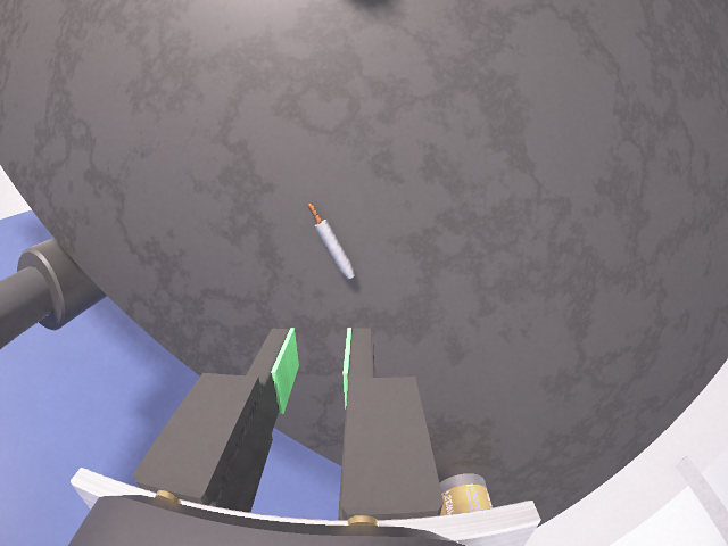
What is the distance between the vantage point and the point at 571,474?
31.3 cm

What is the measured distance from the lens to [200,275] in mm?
232

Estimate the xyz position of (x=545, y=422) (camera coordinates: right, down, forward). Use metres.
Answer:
(0.182, 0.150, 0.277)

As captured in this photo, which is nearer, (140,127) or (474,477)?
(140,127)

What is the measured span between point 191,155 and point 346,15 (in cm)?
14.1

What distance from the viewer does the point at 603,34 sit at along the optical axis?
160 mm

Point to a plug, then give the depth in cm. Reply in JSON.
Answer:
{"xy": [332, 245], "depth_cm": 21.3}

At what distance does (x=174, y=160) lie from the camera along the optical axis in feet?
0.666

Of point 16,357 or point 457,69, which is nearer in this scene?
point 457,69

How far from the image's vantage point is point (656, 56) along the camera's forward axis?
0.158 meters

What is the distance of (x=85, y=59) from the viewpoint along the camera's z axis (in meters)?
0.170

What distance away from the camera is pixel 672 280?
0.734 feet

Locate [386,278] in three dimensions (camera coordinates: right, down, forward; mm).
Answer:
(15, 4, 229)

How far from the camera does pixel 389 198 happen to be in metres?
0.211

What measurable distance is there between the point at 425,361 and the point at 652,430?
0.371 metres

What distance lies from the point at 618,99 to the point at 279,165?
0.842 feet

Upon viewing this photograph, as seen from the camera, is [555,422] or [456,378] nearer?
[456,378]
